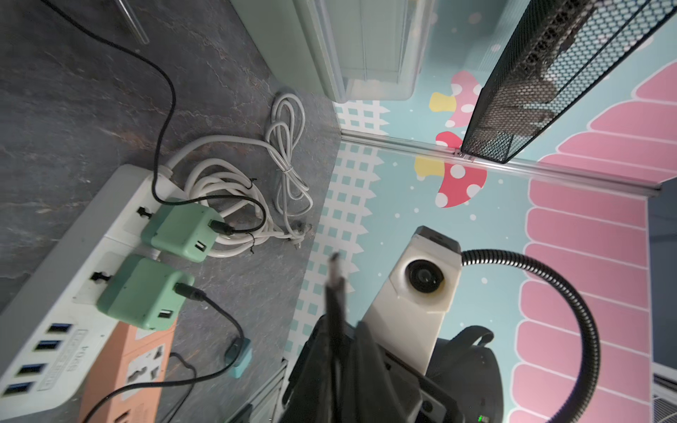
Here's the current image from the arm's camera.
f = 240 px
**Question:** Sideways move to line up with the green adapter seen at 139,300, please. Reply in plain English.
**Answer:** 0.140 meters left, roughly.

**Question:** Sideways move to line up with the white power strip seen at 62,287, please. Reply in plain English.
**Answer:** 0.177 meters left, roughly.

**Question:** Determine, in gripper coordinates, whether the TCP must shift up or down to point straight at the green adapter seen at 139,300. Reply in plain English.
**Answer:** Shift down.

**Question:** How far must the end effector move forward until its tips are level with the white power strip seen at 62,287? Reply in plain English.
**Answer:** 0.050 meters.

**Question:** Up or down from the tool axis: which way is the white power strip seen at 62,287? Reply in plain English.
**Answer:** Go down.

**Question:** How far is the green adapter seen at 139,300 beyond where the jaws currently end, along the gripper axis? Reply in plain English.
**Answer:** About 0.056 meters along the axis.

